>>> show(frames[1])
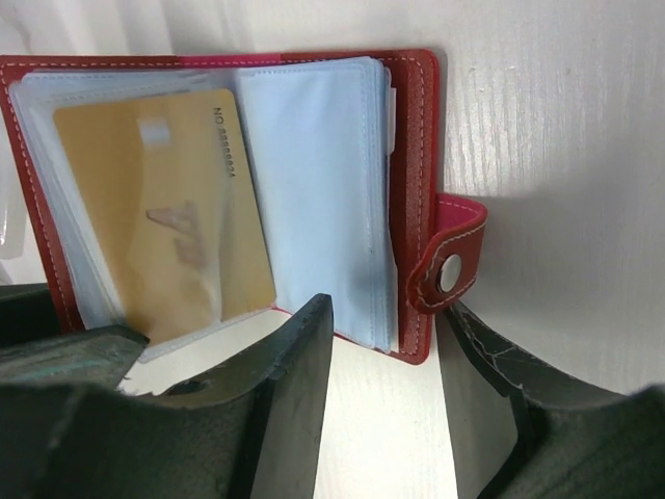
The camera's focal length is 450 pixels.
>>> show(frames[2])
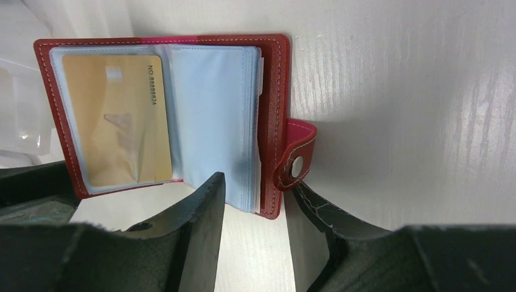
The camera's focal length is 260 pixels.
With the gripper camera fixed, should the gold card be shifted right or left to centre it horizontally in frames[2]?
right
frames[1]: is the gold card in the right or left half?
left
